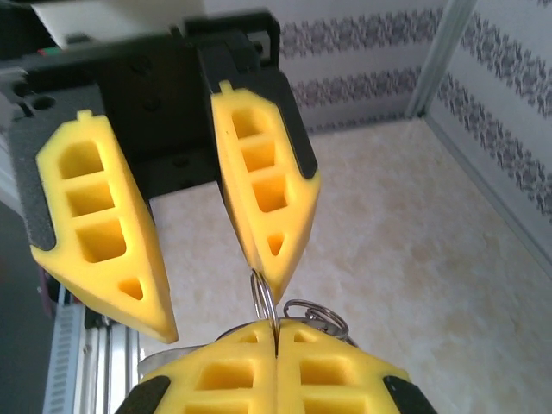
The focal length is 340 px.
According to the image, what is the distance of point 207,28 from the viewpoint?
0.406 feet

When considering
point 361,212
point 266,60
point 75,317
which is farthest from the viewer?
point 361,212

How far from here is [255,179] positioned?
99 mm

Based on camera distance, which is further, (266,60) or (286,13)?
(286,13)

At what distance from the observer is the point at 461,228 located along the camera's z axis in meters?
0.657

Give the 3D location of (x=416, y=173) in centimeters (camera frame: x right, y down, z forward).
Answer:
(30.8, -8.1, 74.4)

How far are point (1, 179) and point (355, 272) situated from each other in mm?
524

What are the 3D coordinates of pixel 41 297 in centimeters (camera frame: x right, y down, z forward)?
(-39.3, 14.6, 56.2)

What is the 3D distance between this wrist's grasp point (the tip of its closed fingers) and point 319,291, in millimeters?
499

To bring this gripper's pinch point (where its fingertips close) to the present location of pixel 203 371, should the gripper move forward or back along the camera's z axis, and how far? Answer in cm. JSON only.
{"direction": "back", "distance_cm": 2.5}

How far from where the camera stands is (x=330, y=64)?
2.462 ft

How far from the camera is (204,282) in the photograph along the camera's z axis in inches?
22.95

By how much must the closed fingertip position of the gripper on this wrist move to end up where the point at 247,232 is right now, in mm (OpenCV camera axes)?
(-9, -29, 5)

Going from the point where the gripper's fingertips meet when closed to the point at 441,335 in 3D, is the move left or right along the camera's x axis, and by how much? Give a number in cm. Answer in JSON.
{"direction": "right", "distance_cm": 26.1}

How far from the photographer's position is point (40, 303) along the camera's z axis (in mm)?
557

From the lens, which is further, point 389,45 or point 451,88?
point 451,88

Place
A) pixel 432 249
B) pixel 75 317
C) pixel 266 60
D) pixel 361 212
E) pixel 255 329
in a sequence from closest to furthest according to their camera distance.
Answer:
pixel 255 329
pixel 266 60
pixel 75 317
pixel 432 249
pixel 361 212

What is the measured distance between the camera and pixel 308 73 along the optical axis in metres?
0.756

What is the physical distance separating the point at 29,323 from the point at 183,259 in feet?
0.840

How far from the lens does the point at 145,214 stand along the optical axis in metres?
0.102

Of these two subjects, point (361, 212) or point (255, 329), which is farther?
point (361, 212)

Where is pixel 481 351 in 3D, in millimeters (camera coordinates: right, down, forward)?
(318, 218, 519)

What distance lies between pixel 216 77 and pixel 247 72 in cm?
1.1

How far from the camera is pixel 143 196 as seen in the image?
149 mm

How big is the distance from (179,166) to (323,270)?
48.7cm

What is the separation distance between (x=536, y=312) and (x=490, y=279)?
8.2 centimetres

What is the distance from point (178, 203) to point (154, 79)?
591mm
